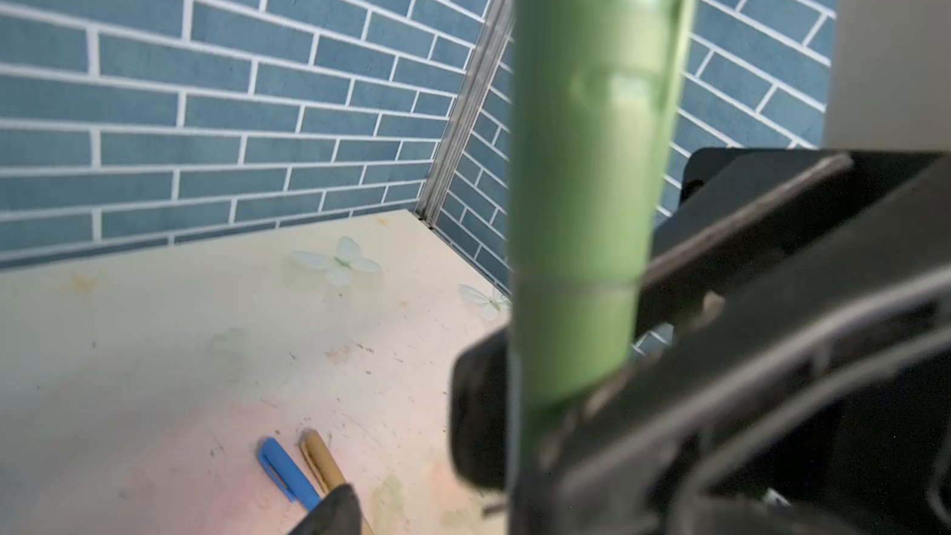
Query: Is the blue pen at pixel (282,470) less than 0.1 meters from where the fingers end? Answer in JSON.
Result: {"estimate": false}
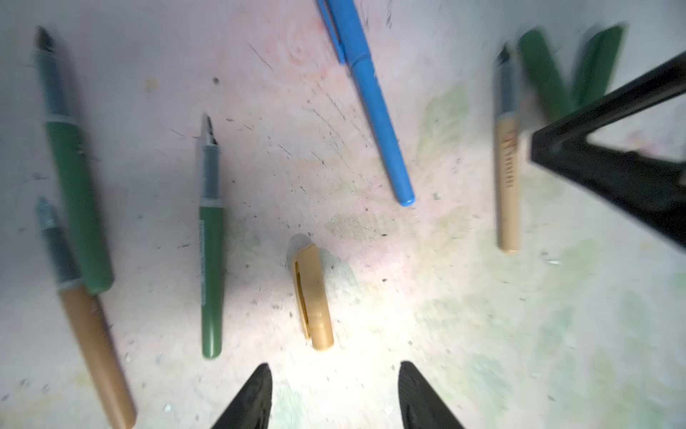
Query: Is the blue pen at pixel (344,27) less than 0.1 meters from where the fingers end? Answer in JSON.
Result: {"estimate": false}
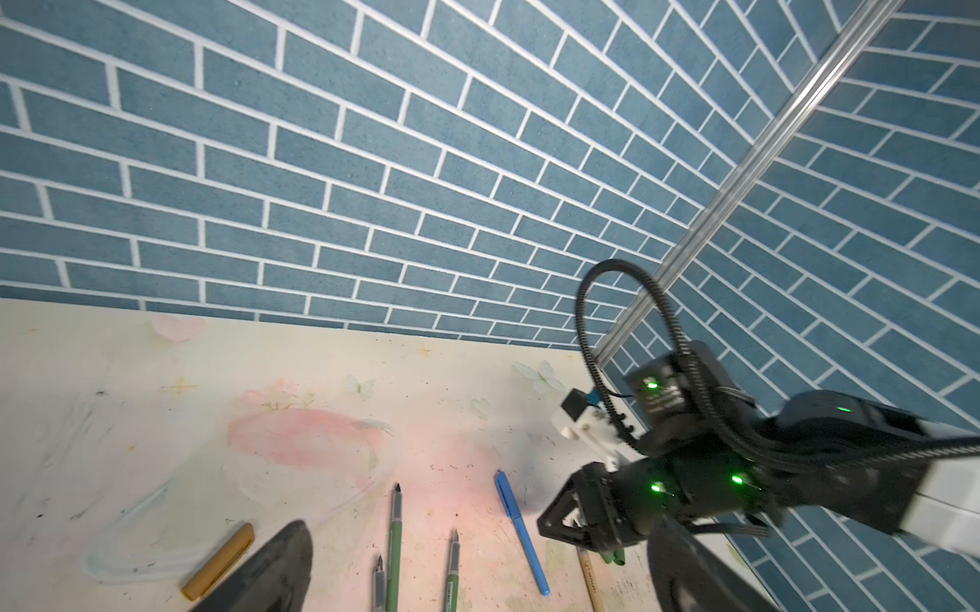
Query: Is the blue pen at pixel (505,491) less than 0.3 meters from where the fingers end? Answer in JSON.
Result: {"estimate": false}
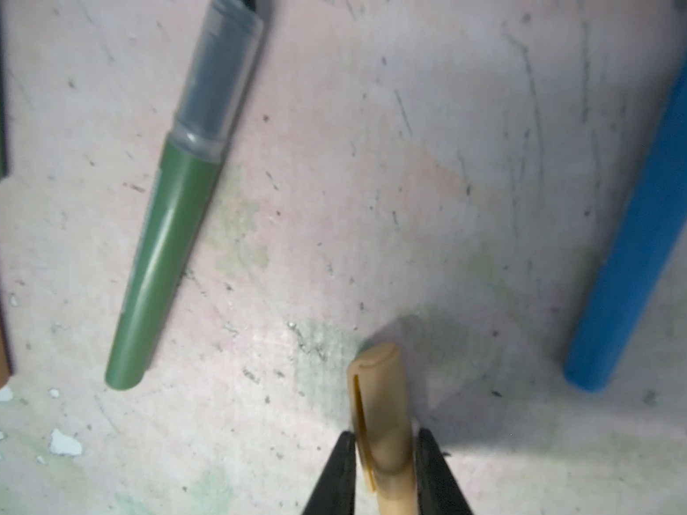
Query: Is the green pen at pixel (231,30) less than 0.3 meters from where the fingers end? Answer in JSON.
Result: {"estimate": true}
